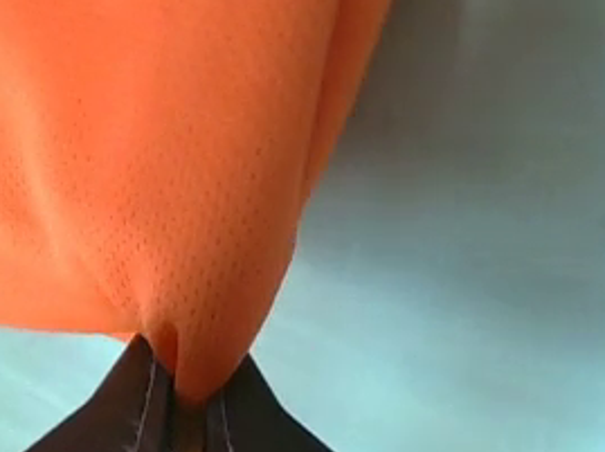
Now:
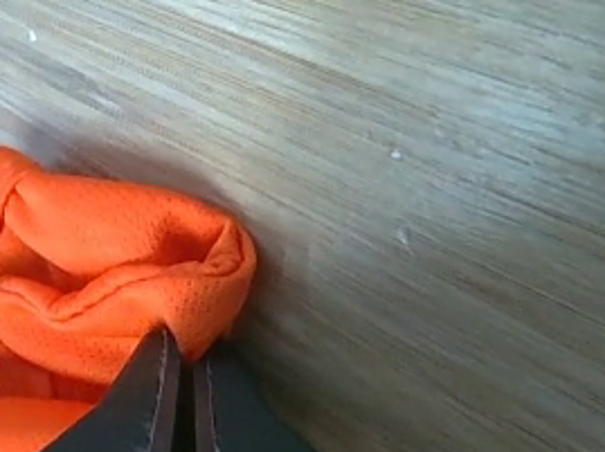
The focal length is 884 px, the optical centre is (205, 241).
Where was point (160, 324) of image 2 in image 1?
moved
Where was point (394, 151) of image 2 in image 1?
out of view
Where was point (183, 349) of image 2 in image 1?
on the gripper
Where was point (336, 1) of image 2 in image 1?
out of view
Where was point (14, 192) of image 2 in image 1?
out of view
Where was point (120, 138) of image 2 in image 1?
out of view
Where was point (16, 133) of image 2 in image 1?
out of view
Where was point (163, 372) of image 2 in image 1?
on the gripper
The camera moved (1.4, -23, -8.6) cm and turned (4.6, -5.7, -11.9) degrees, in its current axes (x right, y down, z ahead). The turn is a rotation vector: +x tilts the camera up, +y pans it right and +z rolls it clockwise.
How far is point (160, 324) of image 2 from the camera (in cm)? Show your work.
In image 1: it moved, so can't triangulate
Depth ≈ 13.8 cm
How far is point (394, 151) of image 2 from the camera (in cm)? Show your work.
In image 1: out of view, so can't triangulate
Depth ≈ 11.0 cm
